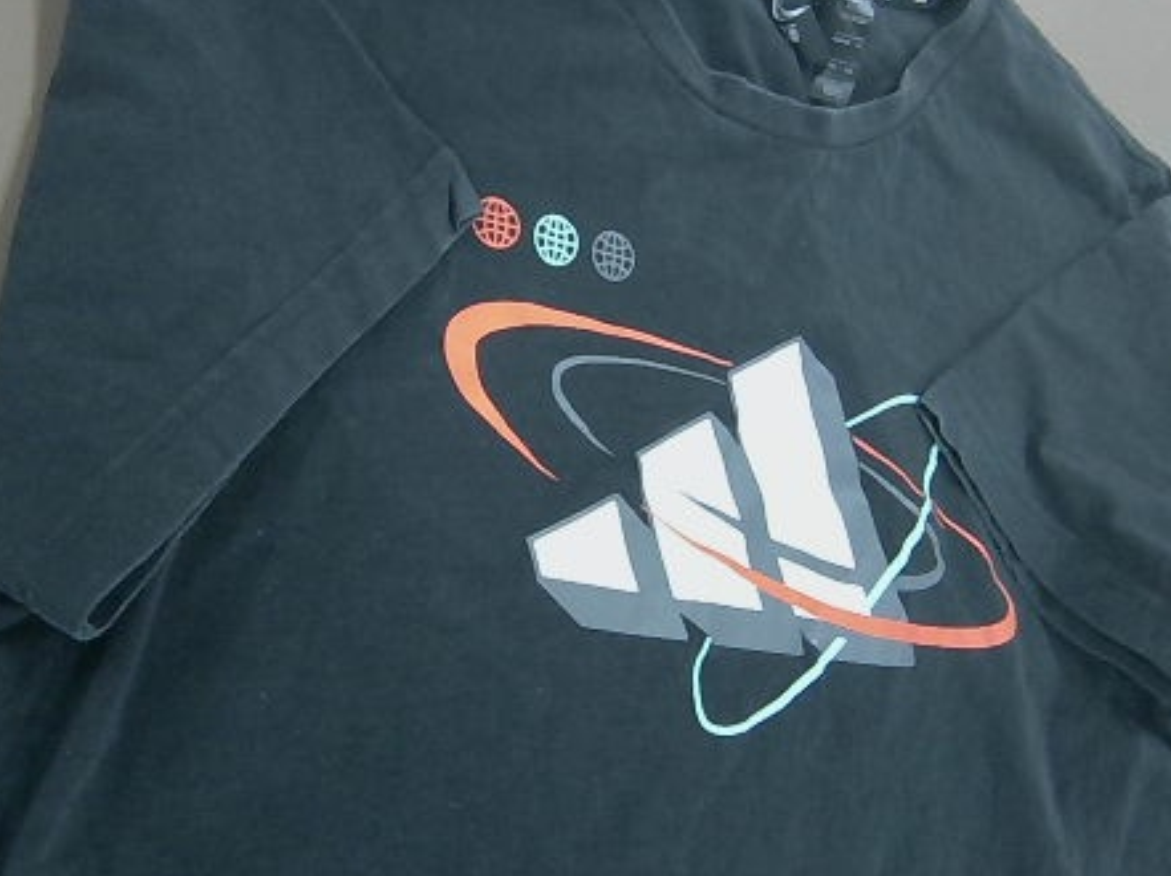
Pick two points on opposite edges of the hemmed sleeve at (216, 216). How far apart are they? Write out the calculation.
Actual span ≈ 12.1 cm
Edge pixels: (28, 173), (432, 267)
Apparent span = √((432 - 28)² + (267 - 173)²) = 415 px
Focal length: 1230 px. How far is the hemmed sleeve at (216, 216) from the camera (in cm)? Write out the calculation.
Depth = focal length · actual span / apparent span = 1230 · 12.1 / 415 = 35.9 cm
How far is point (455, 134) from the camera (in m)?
0.407
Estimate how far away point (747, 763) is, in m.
0.413
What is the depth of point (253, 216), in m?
0.364
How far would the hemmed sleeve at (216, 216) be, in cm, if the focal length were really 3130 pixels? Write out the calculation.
Depth = focal length · actual span / apparent span = 3130 · 12.1 / 415 = 91.3 cm
